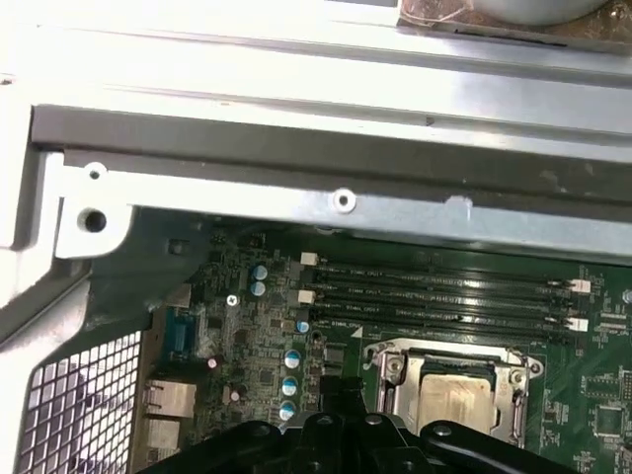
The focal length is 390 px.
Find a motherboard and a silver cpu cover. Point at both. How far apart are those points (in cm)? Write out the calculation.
Motherboard: at (510, 346), depth ≈ 22.2 cm
Silver cpu cover: at (472, 385), depth ≈ 21.4 cm
Difference across the image ≈ 3.1 cm
Depth difference = 22.2 - 21.4 = 0.8 cm
Distance = sqrt(difference across the image^2 + depth difference^2) = sqrt(3.1^2 + 0.8^2) = 3.2 cm
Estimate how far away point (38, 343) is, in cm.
9.1
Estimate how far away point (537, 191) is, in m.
0.08
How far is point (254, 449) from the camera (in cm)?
9.6
